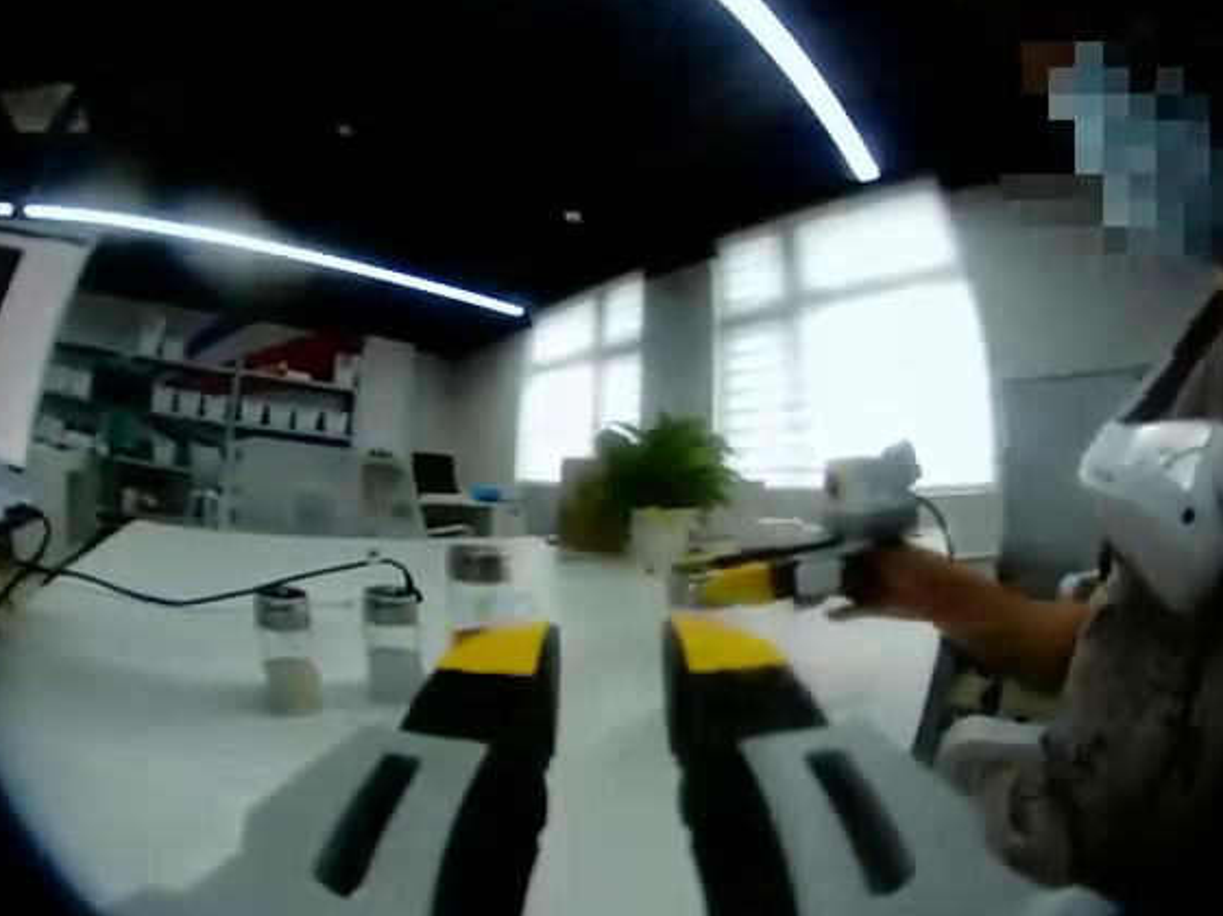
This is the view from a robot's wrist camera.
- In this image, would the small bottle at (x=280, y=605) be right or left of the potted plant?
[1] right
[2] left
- 2
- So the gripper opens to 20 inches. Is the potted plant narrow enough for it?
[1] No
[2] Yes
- 2
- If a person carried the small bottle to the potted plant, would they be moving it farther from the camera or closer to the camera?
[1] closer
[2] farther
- 2
